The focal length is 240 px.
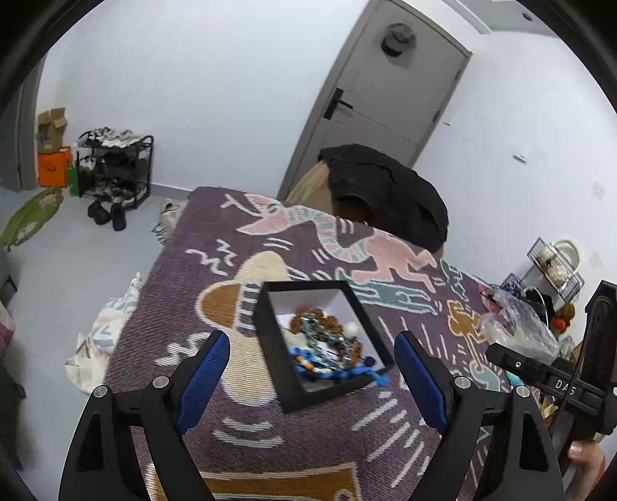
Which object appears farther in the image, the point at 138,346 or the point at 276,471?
the point at 138,346

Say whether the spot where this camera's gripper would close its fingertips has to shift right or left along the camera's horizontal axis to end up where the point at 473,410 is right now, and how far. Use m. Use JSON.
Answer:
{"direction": "right", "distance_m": 0.053}

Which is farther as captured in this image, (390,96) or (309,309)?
(390,96)

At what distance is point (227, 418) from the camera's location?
0.542ft

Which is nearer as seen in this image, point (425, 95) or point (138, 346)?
point (138, 346)

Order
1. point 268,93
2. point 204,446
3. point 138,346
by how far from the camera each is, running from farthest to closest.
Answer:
point 268,93
point 138,346
point 204,446

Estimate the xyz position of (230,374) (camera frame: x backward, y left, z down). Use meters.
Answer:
(-0.199, 0.075, 0.100)

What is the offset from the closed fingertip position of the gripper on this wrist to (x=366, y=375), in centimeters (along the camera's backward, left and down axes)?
(-5.4, -4.8, 5.6)

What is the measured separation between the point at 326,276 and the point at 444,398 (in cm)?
30.4

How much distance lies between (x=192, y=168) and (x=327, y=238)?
147.9cm

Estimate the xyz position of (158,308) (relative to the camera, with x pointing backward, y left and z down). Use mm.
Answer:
(-200, 152, 40)

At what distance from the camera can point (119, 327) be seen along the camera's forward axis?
30.5cm

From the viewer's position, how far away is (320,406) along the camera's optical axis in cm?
20.8

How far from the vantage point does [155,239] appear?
122.2 centimetres

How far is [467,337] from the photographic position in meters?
0.395

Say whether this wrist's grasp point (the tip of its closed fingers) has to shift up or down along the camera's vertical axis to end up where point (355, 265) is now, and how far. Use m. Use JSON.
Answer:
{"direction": "up", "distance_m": 0.039}

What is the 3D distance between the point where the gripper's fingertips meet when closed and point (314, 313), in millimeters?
133

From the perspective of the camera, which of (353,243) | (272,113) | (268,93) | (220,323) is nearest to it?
(220,323)

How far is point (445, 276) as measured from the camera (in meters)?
0.540

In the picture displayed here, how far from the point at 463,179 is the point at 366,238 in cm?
115.5

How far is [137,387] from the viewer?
0.466 feet

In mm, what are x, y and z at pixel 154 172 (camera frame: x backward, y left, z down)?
(-1382, 1166, -714)

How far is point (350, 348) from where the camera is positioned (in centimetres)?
23.2

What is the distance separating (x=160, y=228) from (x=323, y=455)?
425 mm

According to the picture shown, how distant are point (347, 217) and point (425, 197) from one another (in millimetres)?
280

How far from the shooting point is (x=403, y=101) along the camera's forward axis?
1272mm

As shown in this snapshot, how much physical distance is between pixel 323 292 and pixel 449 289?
0.399 metres
